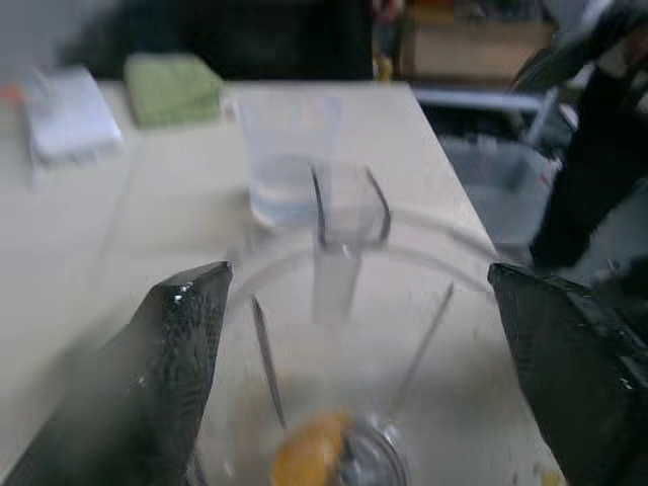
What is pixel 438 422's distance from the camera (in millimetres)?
272

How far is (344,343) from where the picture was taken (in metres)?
0.308

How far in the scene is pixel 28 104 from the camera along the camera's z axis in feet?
1.556

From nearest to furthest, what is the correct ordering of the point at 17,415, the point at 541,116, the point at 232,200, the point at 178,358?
the point at 178,358 → the point at 17,415 → the point at 232,200 → the point at 541,116

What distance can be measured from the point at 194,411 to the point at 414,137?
0.522 metres

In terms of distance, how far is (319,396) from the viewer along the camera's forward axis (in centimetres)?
28.0

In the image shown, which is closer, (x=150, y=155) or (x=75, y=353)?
(x=75, y=353)

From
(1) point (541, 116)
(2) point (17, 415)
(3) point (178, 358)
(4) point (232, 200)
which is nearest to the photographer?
(3) point (178, 358)

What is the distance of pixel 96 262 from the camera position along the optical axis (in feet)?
1.159

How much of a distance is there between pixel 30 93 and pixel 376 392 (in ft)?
1.763

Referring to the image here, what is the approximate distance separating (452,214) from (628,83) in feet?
0.734

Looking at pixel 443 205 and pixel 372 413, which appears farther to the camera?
pixel 443 205

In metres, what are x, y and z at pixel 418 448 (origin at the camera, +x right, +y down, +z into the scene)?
(0.064, 0.134, 0.260)

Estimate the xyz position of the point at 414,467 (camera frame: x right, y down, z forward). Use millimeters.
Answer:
(60, 142, 253)

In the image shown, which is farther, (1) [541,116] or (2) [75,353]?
(1) [541,116]

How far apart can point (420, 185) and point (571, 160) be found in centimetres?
57.5

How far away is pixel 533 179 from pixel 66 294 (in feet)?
3.878

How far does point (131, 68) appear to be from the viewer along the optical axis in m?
0.557

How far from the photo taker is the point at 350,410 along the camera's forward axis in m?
0.275

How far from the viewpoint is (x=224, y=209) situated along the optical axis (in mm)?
413

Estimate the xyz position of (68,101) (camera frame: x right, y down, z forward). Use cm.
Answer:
(-31.1, -17.7, 48.7)

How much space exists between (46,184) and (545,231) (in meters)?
0.953

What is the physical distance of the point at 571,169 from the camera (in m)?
0.842
